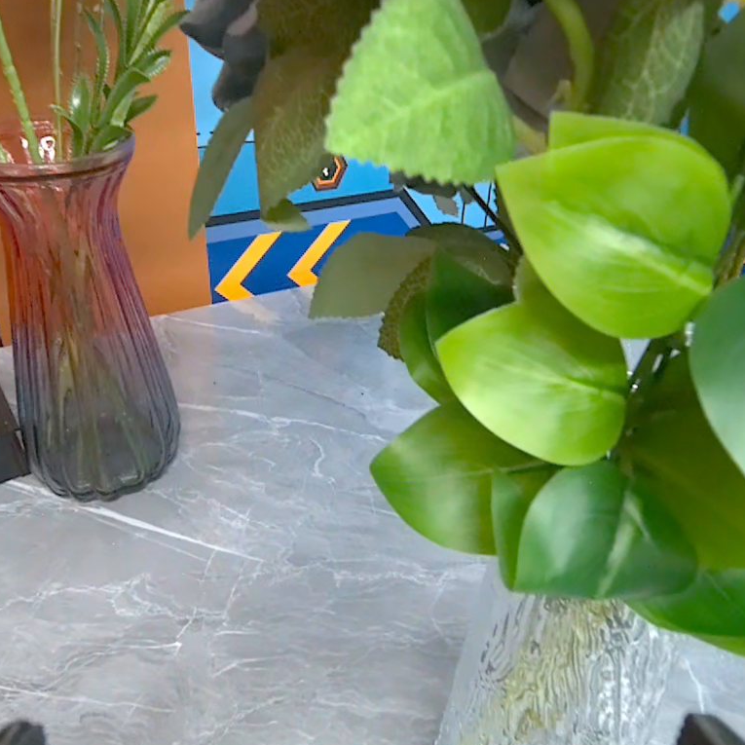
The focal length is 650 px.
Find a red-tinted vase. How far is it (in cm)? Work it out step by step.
Location: (95, 395)
Endpoints: (42, 163), (133, 489)
Apparent size = √((133 − 42)² + (489 − 163)²) = 338 px
True size ≈ 20.5 cm
Distance from the camera = focal length × true size ÷ apparent size = 650 × 20.5 ÷ 338 = 39.4 cm
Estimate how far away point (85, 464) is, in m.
0.428
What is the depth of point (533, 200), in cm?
11.3
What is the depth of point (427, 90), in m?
0.104
